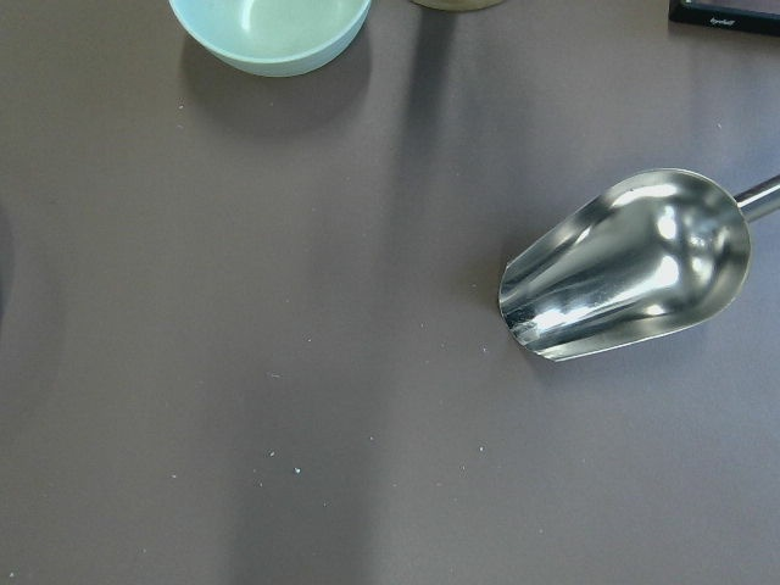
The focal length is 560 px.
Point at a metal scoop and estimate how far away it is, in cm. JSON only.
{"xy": [627, 265], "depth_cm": 34.4}
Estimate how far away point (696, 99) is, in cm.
38.5
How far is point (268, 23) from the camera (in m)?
0.40
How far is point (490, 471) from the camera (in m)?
0.35
